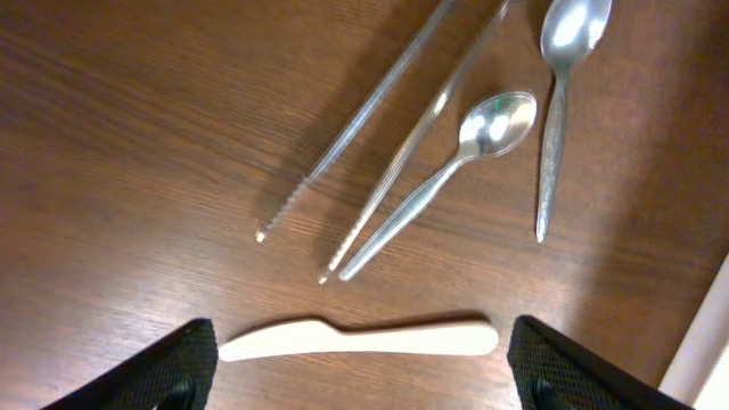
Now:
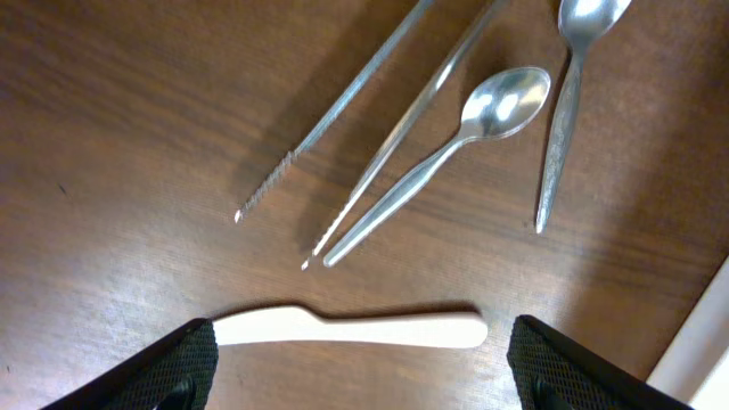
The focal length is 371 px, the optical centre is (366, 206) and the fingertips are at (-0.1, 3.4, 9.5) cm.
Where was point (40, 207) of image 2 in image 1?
[85, 236]
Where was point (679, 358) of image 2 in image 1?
[687, 359]
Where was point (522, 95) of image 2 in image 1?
[512, 117]
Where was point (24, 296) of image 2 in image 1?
[68, 318]
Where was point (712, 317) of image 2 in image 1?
[715, 317]
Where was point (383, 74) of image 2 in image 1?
[386, 104]
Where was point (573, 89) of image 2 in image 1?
[560, 108]
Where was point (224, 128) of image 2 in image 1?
[247, 158]
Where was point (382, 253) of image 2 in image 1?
[393, 267]
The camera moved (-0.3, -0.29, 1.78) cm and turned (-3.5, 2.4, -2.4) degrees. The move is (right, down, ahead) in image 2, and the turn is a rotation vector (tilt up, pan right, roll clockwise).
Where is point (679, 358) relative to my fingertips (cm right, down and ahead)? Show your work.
Match in image 1: (687, 359)
Lens distortion: small
With the camera's turn undone = (687, 359) rotated by (3.5, -2.4, 2.4) degrees = (648, 341)
Shift in x = 648 - 679 = -31 px
Pixels from centre = 648 - 366 = 282 px
Depth = (focal length × move right - pixels from centre × move ahead) / shift = (371 × (-0.3) - 282 × 1.78) / (-31) = (-111.3 - 501.96) / (-31) = -613.26 / (-31) = 19.8 cm
Right of the camera ≈ 16.9 cm
Down from the camera ≈ 8.2 cm
From the fingertips = (right, down, depth) - fingertips = (16.9, 8.2, 19.8) - (-0.1, 3.4, 9.5) = (17.0, 4.8, 10.3) cm
Would the fingertips close on that exact spot? no
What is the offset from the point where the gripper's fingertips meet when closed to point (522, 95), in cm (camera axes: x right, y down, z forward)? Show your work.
Match in image 1: (512, 117)
Lens distortion: small
With the camera's turn undone = (512, 117) rotated by (3.5, -2.4, 2.4) degrees = (501, 100)
Shift in x = 501 - 522 = -21 px
Pixels from centre = 501 - 366 = 135 px
Depth = (focal length × move right - pixels from centre × move ahead) / shift = (371 × (-0.3) - 135 × 1.78) / (-21) = (-111.3 - 240.3) / (-21) = -351.6 / (-21) = 16.7 cm
Right of the camera = (x - centre x) × depth / focal length = (522 - 366) × 16.7 / 371 = 7.0 cm
Down from the camera = (y - centre y) × depth / focal length = (95 - 206) × 16.7 / 371 = -5.0 cm
From the fingertips = (right, down, depth) - fingertips = (7.0, -5.0, 16.7) - (-0.1, 3.4, 9.5) = (7.1, -8.4, 7.2) cm
Would the fingertips close on that exact spot? no
